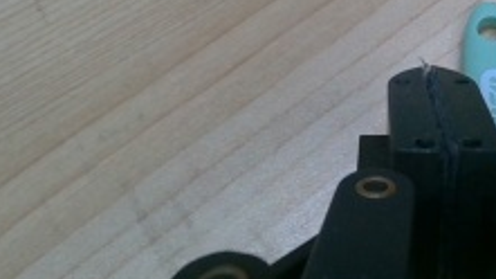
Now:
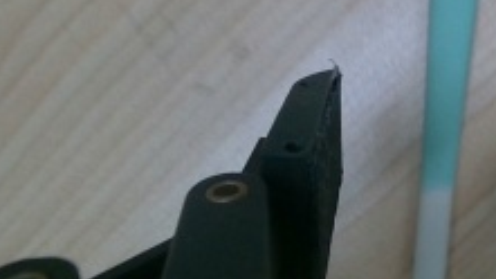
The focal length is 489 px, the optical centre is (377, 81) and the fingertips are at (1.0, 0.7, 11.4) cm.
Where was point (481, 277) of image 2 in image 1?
out of view
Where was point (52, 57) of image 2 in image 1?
[13, 242]
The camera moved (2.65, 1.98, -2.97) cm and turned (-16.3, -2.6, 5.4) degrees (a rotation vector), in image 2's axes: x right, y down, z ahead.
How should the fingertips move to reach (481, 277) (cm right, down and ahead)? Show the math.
In image 1: out of view, so can't triangulate
Estimated depth ~ 13.8 cm
Right of the camera = (x - centre x) * depth / focal length = (481 - 377) * 13.8 / 489 = 2.9 cm
Down from the camera = (y - centre y) * depth / focal length = (277 - 81) * 13.8 / 489 = 5.5 cm
Offset = (right, down, depth) - fingertips = (2.9, 5.5, 13.8) - (1.0, 0.7, 11.4) = (1.9, 4.8, 2.4) cm
Between the fingers? no
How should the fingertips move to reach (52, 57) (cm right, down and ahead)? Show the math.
In image 1: (13, 242)
Lens distortion: small
Without the rotation = (13, 242) rotated by (16.3, 2.6, -5.4) degrees = (75, 124)
Parallax in y = 124 - 57 = 67 px
Pixels from centre = 124 - 81 = 43 px
Depth = (focal length * move down - pixels from centre * move ahead) / parallax = (489 * 1.98 - 43 * (-2.97)) / 67 = (968.22 - (-127.71)) / 67 = 1095.93 / 67 = 16.4 cm
Right of the camera = (x - centre x) * depth / focal length = (52 - 377) * 16.4 / 489 = -10.9 cm
Down from the camera = (y - centre y) * depth / focal length = (57 - 81) * 16.4 / 489 = -0.8 cm
Offset = (right, down, depth) - fingertips = (-10.9, -0.8, 16.4) - (1.0, 0.7, 11.4) = (-11.9, -1.5, 5.0) cm
Between the fingers? no
